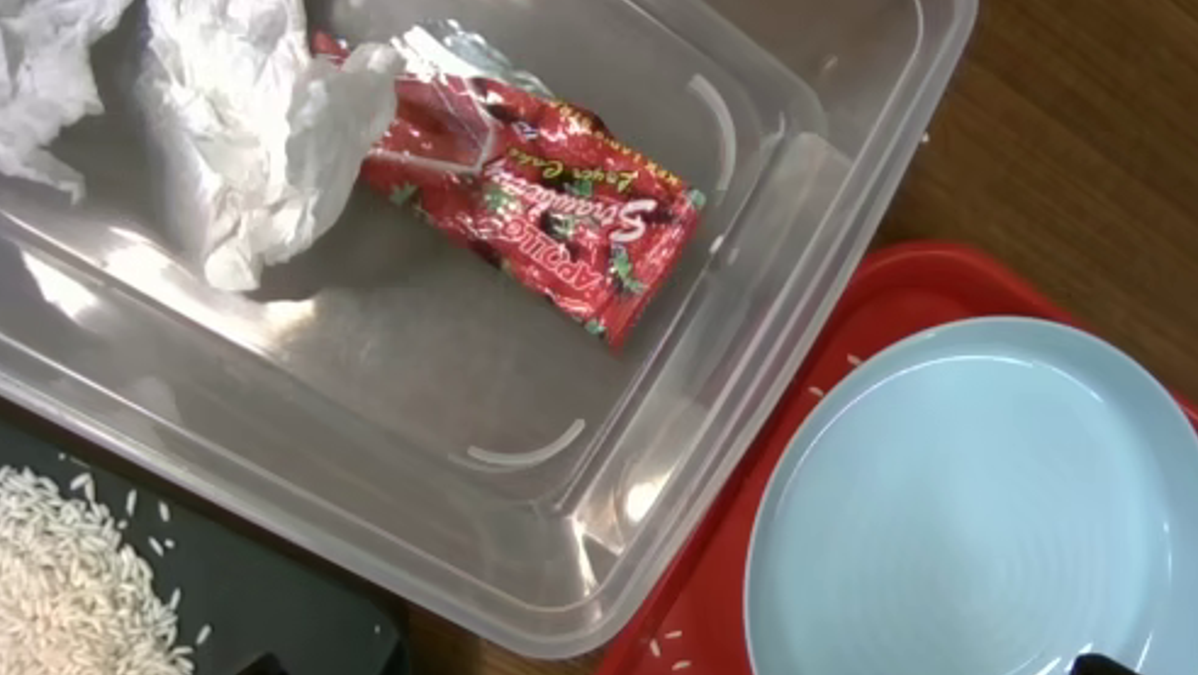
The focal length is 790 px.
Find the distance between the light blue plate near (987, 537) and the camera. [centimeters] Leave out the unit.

29.4

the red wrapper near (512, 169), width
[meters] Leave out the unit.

0.052

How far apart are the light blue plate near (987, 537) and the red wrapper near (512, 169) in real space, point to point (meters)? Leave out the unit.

0.210

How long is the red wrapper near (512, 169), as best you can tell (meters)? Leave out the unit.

0.092

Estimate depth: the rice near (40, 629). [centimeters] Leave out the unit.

23.9

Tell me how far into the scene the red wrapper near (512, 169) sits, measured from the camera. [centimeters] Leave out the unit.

23.4

